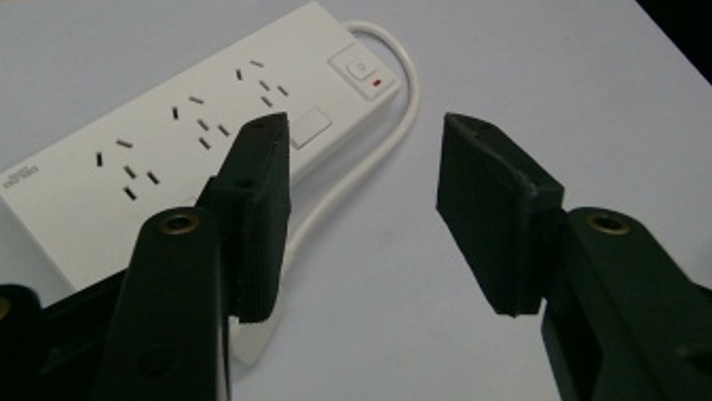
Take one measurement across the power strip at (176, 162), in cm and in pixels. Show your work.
Physical size ≈ 20.6 cm
Edges: (36, 240), (373, 54)
Apparent size = sqrt((373 - 36)^2 + (240 - 54)^2) = 385 px
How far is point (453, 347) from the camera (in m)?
0.24
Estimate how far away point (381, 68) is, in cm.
29.2
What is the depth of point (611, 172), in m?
0.34
